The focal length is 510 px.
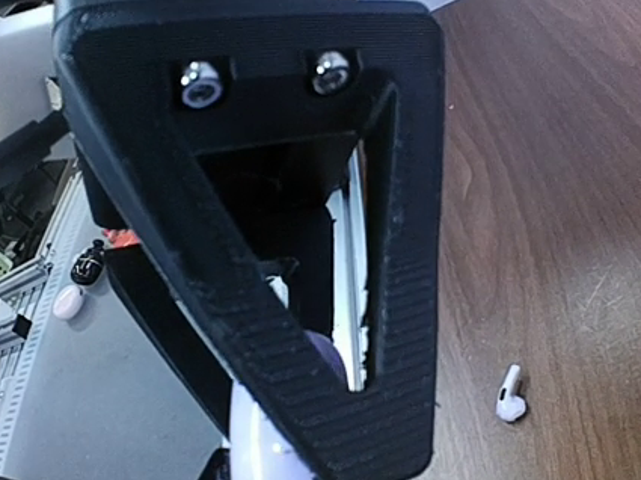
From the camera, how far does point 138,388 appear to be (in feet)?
1.471

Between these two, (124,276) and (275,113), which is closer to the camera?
(275,113)

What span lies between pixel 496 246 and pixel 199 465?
0.274 metres

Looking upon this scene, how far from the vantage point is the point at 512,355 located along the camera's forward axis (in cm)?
29.9

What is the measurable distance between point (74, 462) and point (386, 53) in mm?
495

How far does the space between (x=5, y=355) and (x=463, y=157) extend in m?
0.654

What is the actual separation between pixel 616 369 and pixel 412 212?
0.252 metres

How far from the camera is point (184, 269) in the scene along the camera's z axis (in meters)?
0.064

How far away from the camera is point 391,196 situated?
7.7cm

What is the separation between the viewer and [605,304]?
284 mm

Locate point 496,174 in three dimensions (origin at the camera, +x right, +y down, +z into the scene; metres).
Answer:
(0.141, -0.050, 0.389)

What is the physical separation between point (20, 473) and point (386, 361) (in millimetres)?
564

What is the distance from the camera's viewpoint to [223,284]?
6.5cm

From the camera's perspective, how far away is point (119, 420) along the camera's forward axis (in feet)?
1.426

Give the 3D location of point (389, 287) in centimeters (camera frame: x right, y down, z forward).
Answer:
(1.0, 0.7, 7.4)

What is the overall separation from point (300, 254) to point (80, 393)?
1.503ft

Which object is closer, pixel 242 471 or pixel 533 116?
pixel 242 471

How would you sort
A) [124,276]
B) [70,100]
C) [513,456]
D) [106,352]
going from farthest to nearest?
[106,352]
[513,456]
[124,276]
[70,100]

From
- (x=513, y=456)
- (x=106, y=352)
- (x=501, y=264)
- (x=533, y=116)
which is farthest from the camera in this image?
(x=106, y=352)

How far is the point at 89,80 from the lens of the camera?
6.1 cm

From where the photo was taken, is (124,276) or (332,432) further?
(124,276)

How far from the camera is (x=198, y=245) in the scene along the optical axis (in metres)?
0.065

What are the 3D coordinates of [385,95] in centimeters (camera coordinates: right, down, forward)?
(1.1, -2.4, 8.3)
